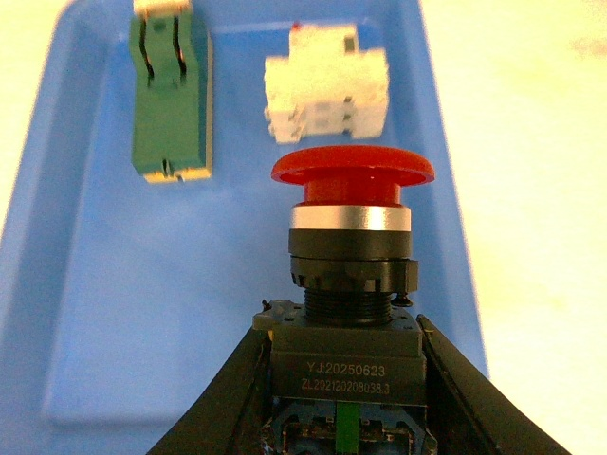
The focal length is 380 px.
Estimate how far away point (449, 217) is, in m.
0.205
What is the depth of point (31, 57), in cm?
29.9
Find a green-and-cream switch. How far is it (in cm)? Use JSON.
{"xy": [170, 94], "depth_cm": 24.0}
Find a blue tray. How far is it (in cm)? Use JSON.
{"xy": [84, 313], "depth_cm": 22.8}
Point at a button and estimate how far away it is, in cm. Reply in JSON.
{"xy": [353, 237], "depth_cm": 7.8}
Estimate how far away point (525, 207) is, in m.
0.238
